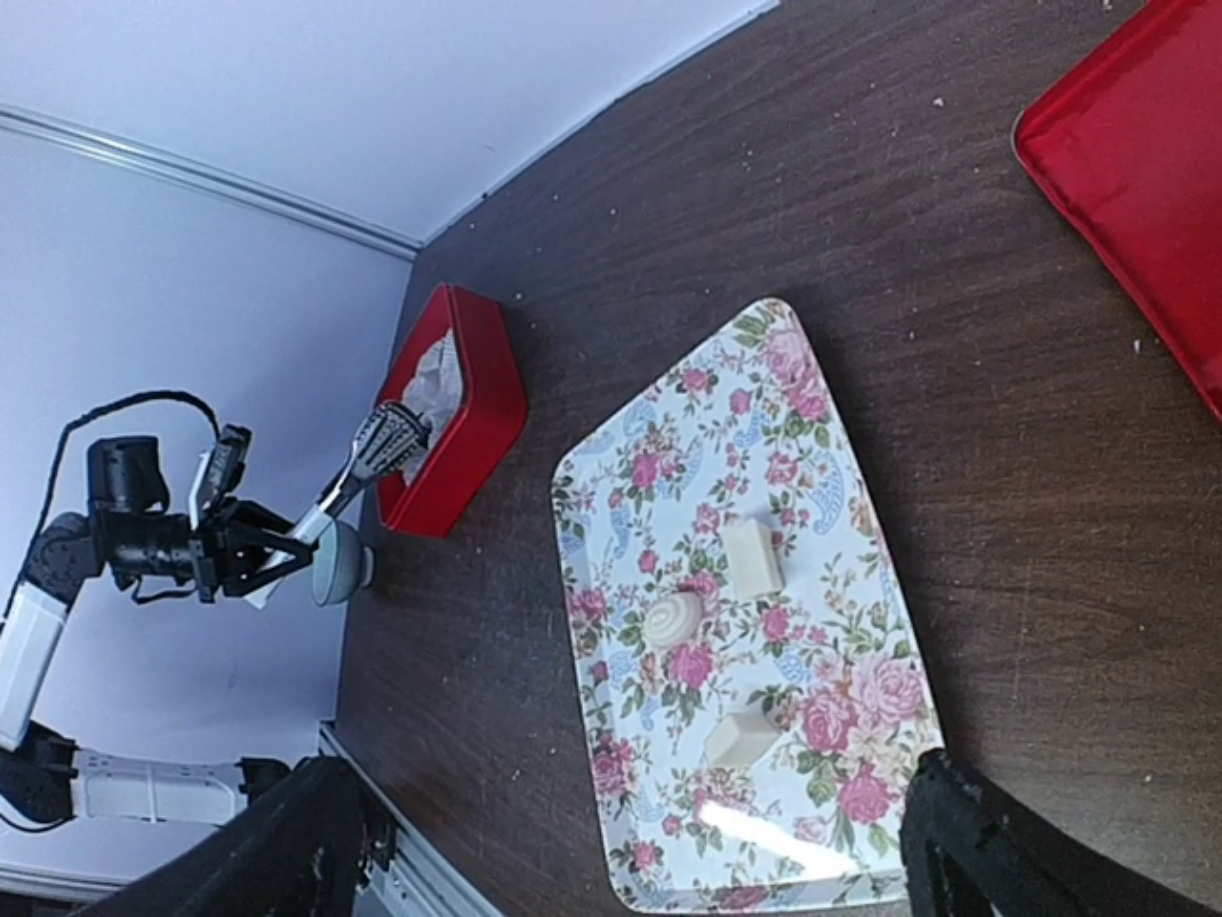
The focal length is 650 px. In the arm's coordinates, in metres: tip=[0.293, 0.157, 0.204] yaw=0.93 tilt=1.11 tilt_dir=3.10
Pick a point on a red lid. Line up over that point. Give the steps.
Red lid: pixel (1148, 172)
Going straight down, the gripper lands at: (1002, 724)
Offset right in the picture ~ 0.129 m
Offset up in the picture ~ 0.196 m
Picture right, in the arm's axes = (cos(yaw), sin(yaw)) = (cos(0.93), sin(0.93)) = (0.598, 0.802)
Picture up, in the arm's axes = (-sin(yaw), cos(yaw)) = (-0.802, 0.598)
Move = offset right * picture right + offset up * picture up = 0.129 * (0.598, 0.802) + 0.196 * (-0.802, 0.598) = (-0.080, 0.221) m
New position = tip + move = (0.293, 0.157) + (-0.080, 0.221) = (0.213, 0.378) m
Distance to move = sqrt((-0.080)**2 + 0.221**2) = 0.235 m
Lined up before the move (within 0.02 m)? 0.235 >= 0.02, so no
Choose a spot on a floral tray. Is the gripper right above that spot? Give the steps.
Floral tray: pixel (842, 478)
Going straight down, the gripper lands at: (1002, 724)
Offset right in the picture ~ -0.057 m
Offset up in the picture ~ 0.120 m
Picture right, in the arm's axes = (cos(yaw), sin(yaw)) = (cos(0.93), sin(0.93)) = (0.598, 0.802)
Picture up, in the arm's axes = (-sin(yaw), cos(yaw)) = (-0.802, 0.598)
Move = offset right * picture right + offset up * picture up = -0.057 * (0.598, 0.802) + 0.120 * (-0.802, 0.598) = (-0.130, 0.026) m
New position = tip + move = (0.293, 0.157) + (-0.130, 0.026) = (0.163, 0.183) m
Distance to move = sqrt((-0.130)**2 + 0.026**2) = 0.133 m
Lined up (within 0.02 m)? 0.133 >= 0.02, so no
